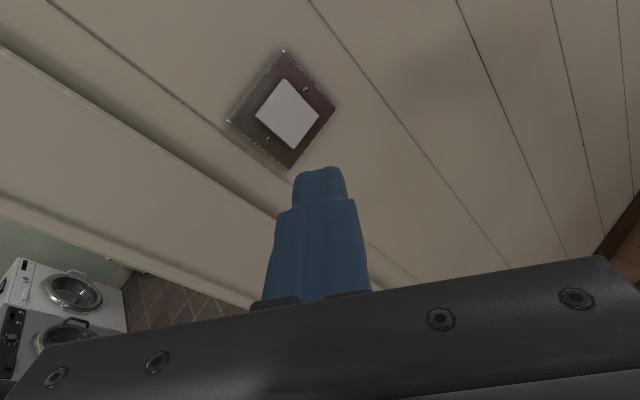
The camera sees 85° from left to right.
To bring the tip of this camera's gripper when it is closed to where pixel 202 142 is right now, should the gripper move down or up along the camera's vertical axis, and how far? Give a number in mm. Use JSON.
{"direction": "up", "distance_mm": 48}

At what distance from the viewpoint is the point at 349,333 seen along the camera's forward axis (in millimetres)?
59

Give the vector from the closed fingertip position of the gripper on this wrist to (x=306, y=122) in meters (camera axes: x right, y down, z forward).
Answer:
(-0.015, -0.074, 0.204)

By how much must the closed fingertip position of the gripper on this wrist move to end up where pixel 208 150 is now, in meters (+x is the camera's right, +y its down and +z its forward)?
(-0.106, -0.042, 0.178)

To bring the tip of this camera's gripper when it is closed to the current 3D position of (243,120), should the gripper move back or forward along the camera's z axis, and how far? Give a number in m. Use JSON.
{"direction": "forward", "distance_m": 0.174}

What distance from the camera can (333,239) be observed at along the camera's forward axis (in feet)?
0.335

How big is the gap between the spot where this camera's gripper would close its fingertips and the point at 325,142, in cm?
25.0

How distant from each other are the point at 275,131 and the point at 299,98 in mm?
40

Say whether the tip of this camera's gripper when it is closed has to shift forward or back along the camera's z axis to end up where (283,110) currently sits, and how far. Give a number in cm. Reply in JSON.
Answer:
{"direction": "forward", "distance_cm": 18.3}

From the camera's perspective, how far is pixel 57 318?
2413mm

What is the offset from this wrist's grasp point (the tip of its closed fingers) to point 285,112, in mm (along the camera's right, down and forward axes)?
(-34, -80, 186)

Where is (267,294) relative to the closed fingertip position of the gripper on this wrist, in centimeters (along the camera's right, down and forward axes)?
(-1.4, 2.9, -6.3)

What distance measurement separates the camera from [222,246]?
0.356 m

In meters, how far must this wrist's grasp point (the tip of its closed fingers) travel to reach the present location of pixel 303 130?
0.217

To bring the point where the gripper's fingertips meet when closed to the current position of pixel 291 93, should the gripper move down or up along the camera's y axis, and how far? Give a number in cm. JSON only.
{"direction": "up", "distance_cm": 9.6}

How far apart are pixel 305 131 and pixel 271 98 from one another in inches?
2.10

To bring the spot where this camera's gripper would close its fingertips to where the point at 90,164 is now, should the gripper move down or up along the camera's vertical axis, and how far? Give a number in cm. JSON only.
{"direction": "up", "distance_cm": 2.2}

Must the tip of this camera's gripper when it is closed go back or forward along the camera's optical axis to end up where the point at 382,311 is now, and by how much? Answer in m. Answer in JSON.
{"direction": "back", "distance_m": 0.092}

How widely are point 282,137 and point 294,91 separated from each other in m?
0.046

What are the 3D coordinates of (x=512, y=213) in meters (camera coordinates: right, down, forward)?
(0.378, 0.027, 0.687)
